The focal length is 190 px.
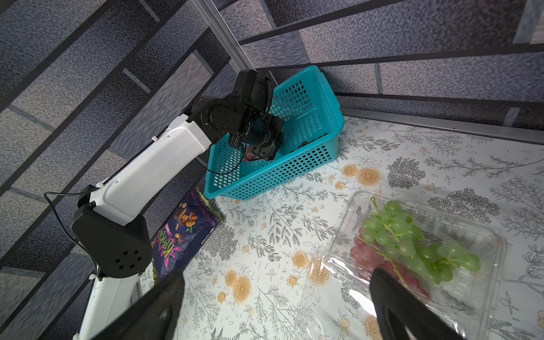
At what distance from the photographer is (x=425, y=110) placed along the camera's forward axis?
402 millimetres

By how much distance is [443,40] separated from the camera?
0.30 m

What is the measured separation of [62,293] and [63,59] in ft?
1.97

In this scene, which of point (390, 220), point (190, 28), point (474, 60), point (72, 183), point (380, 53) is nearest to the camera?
point (390, 220)

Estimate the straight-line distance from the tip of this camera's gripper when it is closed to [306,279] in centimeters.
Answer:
28.9

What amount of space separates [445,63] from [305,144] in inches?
11.42

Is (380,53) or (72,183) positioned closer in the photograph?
(380,53)

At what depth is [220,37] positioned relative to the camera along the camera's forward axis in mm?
604

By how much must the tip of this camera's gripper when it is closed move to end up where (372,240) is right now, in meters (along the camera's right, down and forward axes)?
(0.141, 0.042, 0.179)

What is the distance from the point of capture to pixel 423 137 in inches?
14.24

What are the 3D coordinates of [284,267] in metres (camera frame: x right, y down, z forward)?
(0.021, 0.178, 0.379)

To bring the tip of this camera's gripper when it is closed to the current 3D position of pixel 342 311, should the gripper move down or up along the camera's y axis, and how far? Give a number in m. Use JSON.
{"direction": "down", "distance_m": 0.152}

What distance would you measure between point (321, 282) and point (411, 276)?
140mm

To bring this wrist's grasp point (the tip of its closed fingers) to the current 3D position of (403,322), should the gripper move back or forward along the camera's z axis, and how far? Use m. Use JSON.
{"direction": "back", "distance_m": 0.022}

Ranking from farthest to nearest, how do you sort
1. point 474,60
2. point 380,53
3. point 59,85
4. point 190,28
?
point 190,28 → point 59,85 → point 380,53 → point 474,60

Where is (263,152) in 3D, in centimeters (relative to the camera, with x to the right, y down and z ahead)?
(-2.2, -4.0, 42.6)

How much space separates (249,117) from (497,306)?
419mm

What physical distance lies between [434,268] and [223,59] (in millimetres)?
729

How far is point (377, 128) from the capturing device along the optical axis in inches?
16.64

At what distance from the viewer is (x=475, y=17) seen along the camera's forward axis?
262 millimetres

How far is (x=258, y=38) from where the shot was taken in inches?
21.40

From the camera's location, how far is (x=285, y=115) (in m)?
0.58

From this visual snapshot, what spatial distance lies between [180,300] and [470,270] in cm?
31.6

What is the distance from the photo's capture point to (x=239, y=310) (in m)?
0.38

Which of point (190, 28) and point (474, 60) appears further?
point (190, 28)

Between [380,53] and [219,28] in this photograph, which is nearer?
[380,53]

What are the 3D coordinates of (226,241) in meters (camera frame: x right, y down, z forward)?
(-0.124, 0.169, 0.493)
